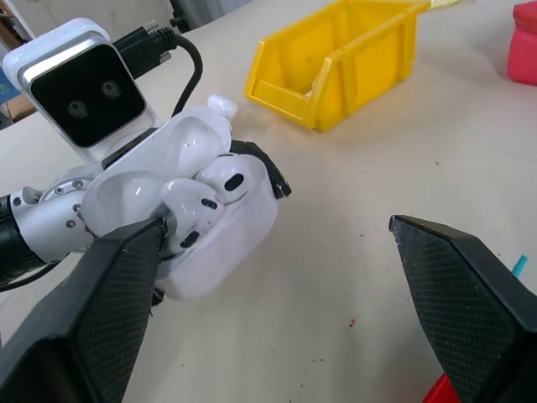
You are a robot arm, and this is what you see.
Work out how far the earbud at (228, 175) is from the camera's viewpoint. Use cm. Around 11.3 cm.
